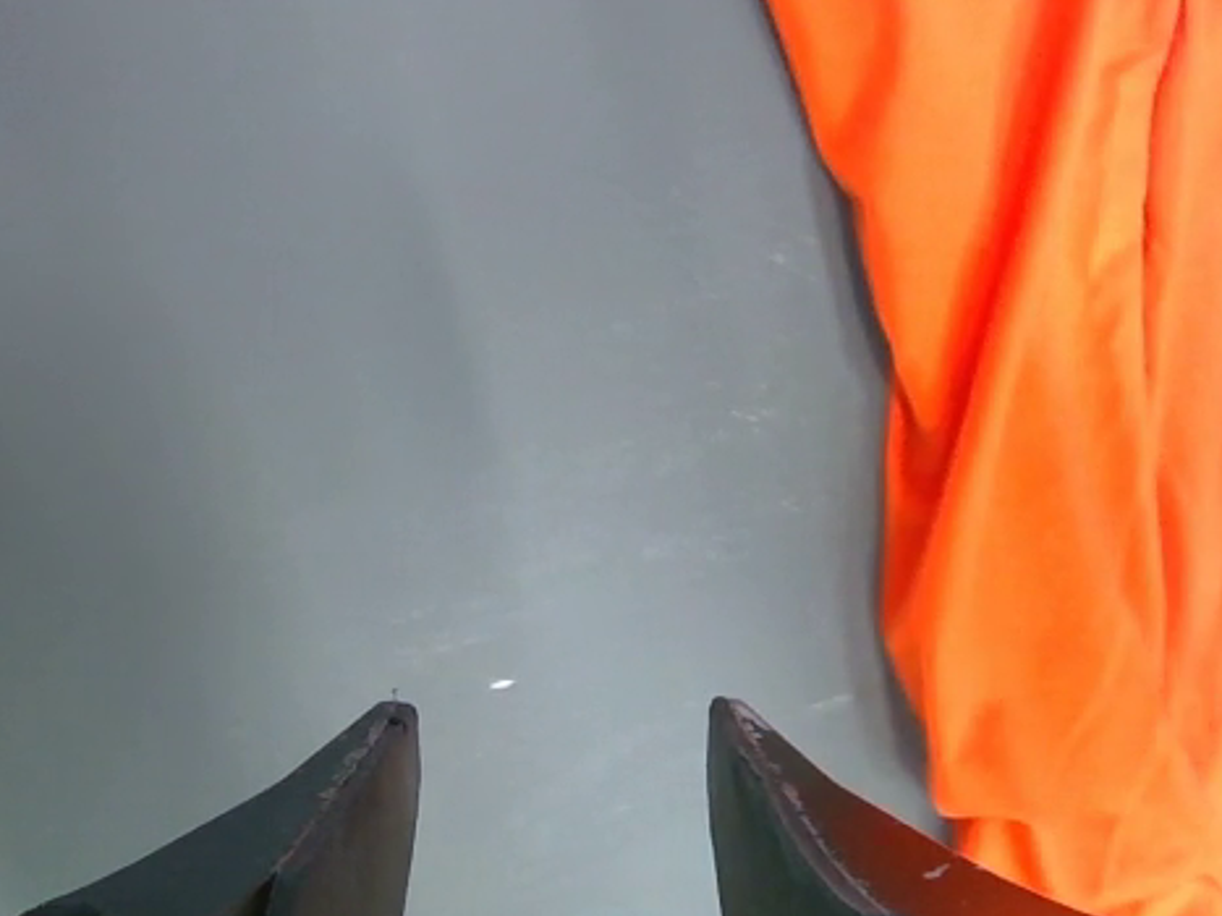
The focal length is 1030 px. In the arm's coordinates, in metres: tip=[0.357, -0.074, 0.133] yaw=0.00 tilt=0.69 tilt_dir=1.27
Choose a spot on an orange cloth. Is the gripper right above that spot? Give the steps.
Orange cloth: at (1105, 168)
Where the gripper would land: (454, 577)
Offset right in the picture ≈ 0.167 m
Offset up in the picture ≈ 0.101 m
Picture right, in the arm's axes = (cos(yaw), sin(yaw)) = (cos(0.00), sin(0.00)) = (1.000, 0.000)
Picture up, in the arm's axes = (-sin(yaw), cos(yaw)) = (0.000, 1.000)
Move = offset right × picture right + offset up × picture up = 0.167 × (1.000, 0.000) + 0.101 × (0.000, 1.000) = (0.167, 0.101) m
New position = tip + move = (0.357, -0.074) + (0.167, 0.101) = (0.524, 0.027) m
Distance to move = √(0.167² + 0.101²) = 0.195 m
Lined up (within 0.02 m)? 0.195 ≥ 0.02, so no
